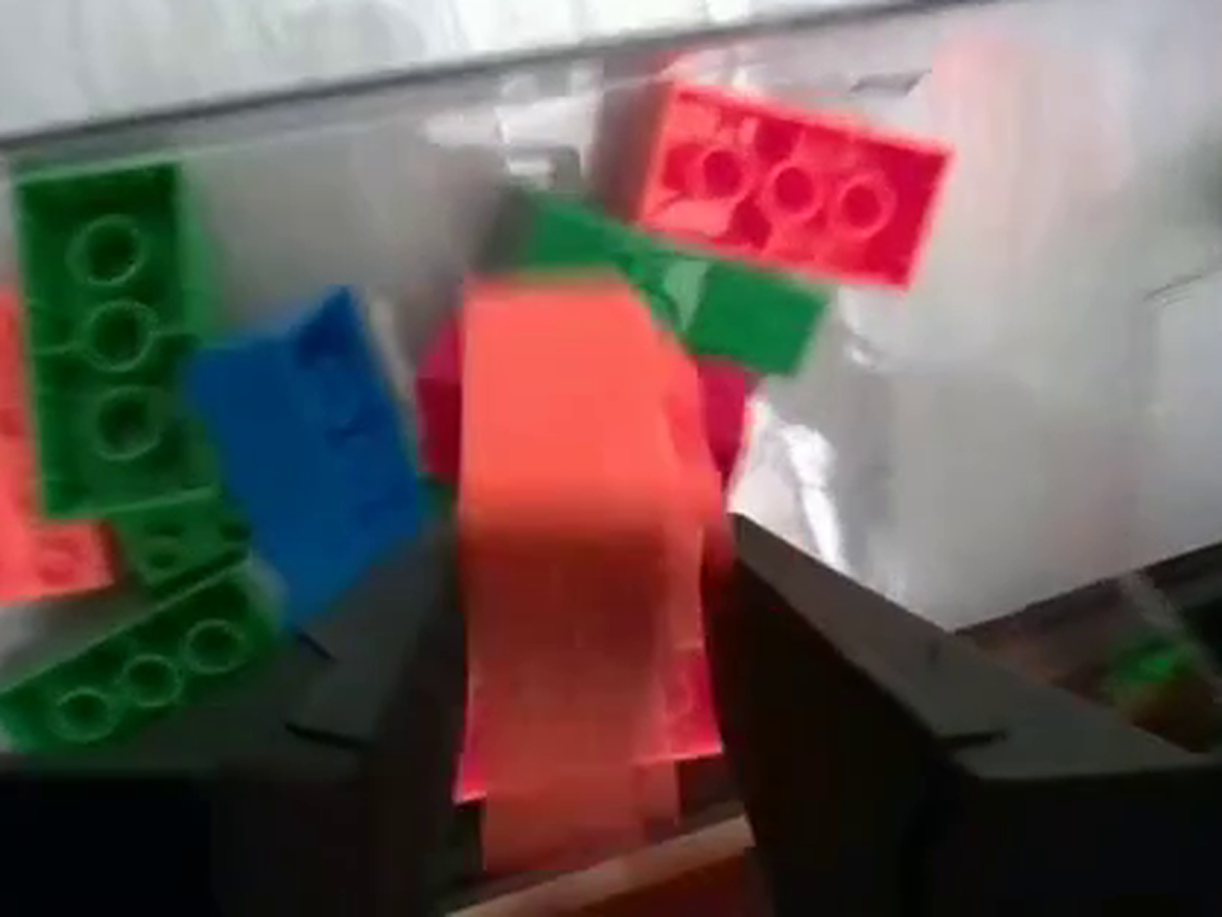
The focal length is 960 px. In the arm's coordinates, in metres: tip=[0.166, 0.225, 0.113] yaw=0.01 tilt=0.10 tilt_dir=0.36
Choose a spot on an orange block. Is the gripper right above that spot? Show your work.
Orange block: pixel (569, 552)
Spot straight below the gripper: (602, 553)
Offset right in the picture: about -0.007 m
Offset up in the picture: about 0.009 m
Picture right, in the arm's axes = (cos(yaw), sin(yaw)) = (cos(0.01), sin(0.01)) = (1.000, 0.010)
Picture up, in the arm's axes = (-sin(yaw), cos(yaw)) = (-0.010, 1.000)
Move = offset right * picture right + offset up * picture up = -0.007 * (1.000, 0.010) + 0.009 * (-0.010, 1.000) = (-0.007, 0.009) m
Goal = tip + move = (0.166, 0.225) + (-0.007, 0.009) = (0.159, 0.234) m
Distance to move = sqrt((-0.007)^2 + 0.009^2) = 0.011 m
Lined up (within 0.02 m)? 0.011 < 0.02, so yes
